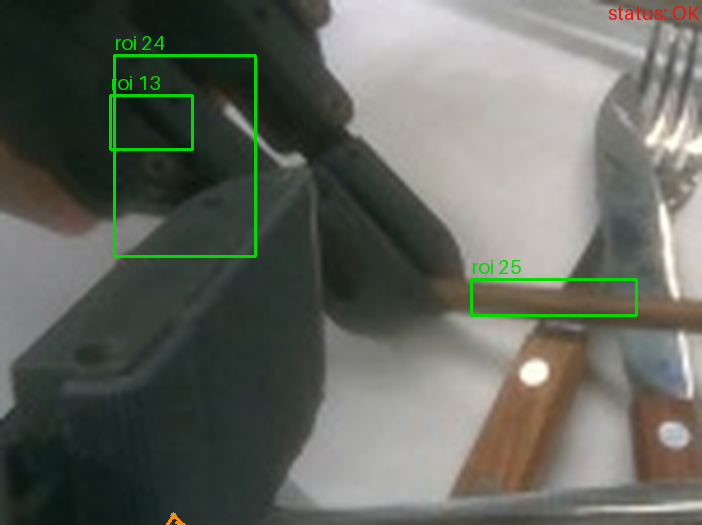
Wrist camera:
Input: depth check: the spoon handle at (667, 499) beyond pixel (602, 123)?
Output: No.
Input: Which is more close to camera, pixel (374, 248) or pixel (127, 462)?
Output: Pixel (127, 462).
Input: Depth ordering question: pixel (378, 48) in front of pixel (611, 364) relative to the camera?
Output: No.
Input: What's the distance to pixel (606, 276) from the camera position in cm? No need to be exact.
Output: ~22cm.
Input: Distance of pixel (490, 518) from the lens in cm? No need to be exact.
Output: ~18cm.
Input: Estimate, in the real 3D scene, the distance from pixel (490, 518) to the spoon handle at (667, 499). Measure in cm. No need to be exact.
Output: ~3cm.
